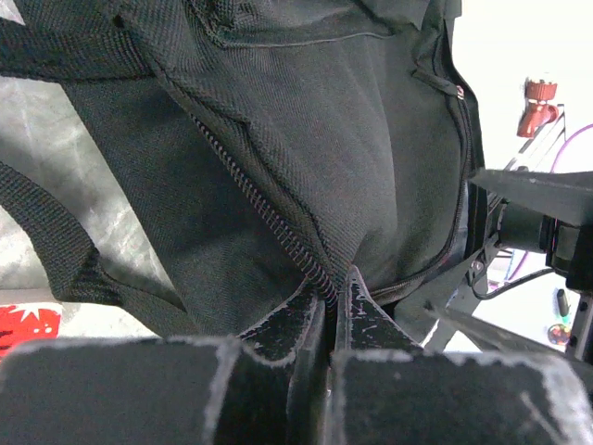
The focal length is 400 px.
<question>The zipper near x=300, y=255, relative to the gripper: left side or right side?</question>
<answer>To center on the zipper near x=300, y=255, the arm must translate left.</answer>
